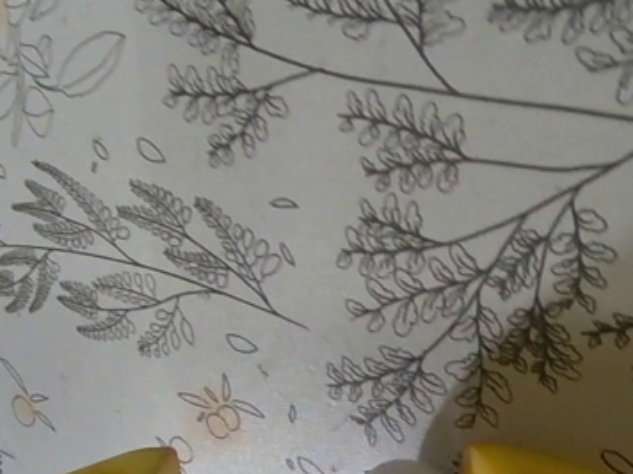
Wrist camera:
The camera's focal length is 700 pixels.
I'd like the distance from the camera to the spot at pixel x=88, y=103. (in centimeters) Looks like 12.8 cm.
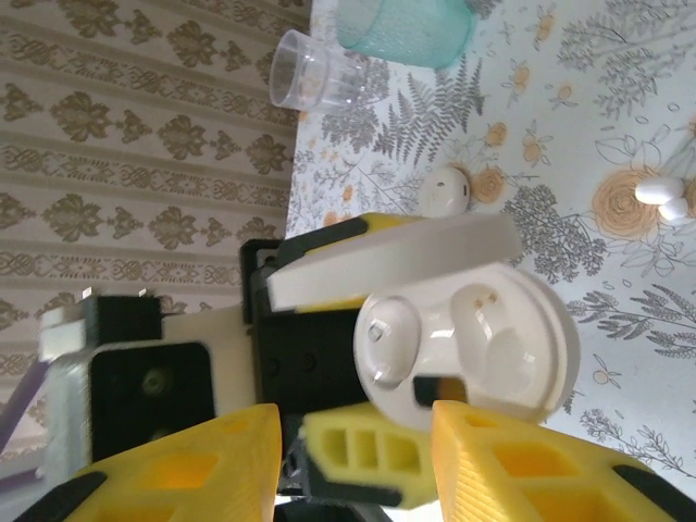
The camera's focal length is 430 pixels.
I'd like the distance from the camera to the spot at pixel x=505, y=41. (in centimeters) Looks like 32.9 cm.
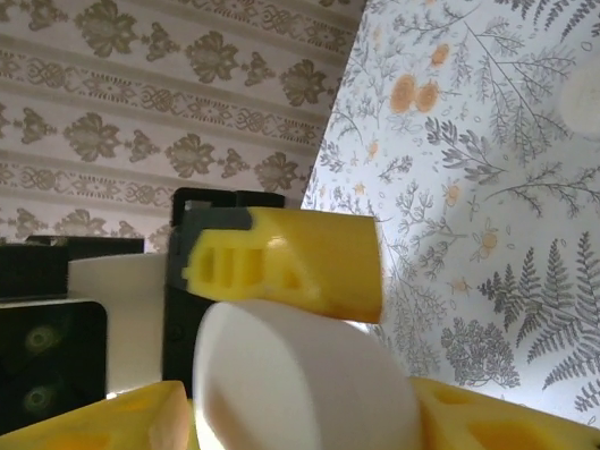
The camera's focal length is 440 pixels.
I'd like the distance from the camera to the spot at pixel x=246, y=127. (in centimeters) Looks like 65.6 cm.
